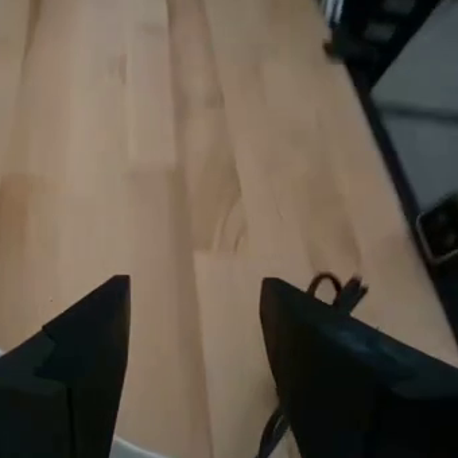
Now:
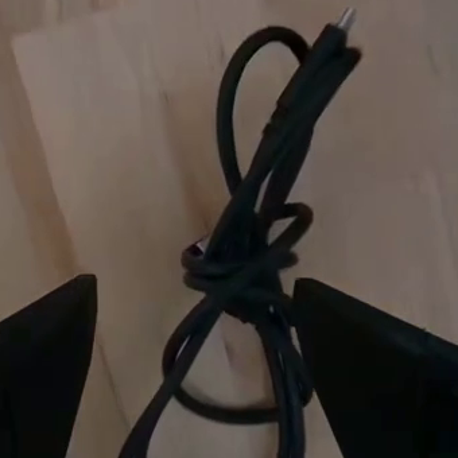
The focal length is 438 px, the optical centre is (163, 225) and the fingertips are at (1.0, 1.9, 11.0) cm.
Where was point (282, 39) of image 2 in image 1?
[330, 277]
